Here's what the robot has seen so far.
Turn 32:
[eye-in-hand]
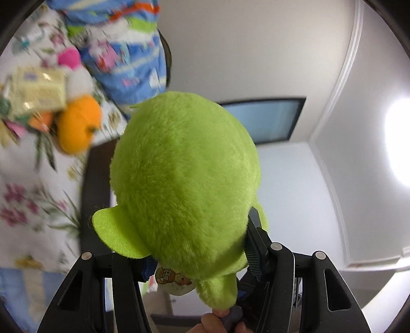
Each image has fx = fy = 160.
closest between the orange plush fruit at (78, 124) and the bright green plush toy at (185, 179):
bright green plush toy
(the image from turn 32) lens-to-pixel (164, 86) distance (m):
0.923
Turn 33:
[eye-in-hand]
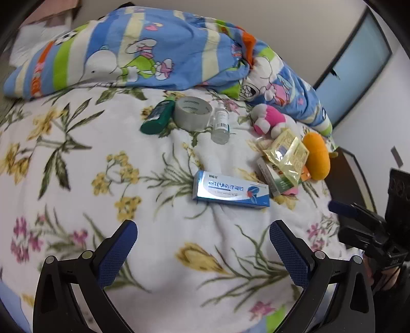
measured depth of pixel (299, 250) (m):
0.070
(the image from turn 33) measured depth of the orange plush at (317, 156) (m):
0.330
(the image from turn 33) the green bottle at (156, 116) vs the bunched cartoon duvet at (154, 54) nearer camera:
green bottle
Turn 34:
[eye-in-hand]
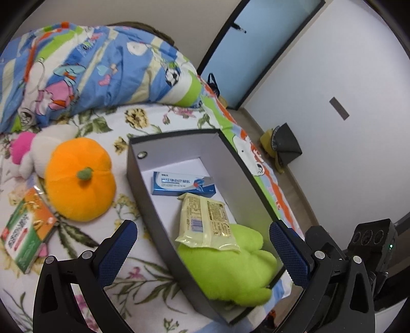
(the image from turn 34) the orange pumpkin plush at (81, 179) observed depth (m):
0.180
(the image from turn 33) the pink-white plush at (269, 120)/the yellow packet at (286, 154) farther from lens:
pink-white plush
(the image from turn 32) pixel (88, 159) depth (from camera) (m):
0.370
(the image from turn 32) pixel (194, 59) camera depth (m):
1.063
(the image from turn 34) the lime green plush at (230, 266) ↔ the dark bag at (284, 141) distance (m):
1.555
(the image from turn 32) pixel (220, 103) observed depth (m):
1.531
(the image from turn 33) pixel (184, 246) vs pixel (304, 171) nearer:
pixel (184, 246)
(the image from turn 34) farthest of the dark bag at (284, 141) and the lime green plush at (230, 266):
dark bag
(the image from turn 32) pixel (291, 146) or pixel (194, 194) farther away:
pixel (291, 146)
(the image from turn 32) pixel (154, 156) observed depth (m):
0.077
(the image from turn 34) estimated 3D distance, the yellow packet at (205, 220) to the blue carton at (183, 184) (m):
0.098
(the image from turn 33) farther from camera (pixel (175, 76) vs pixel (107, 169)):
pixel (175, 76)
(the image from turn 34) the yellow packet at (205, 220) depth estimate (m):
0.263
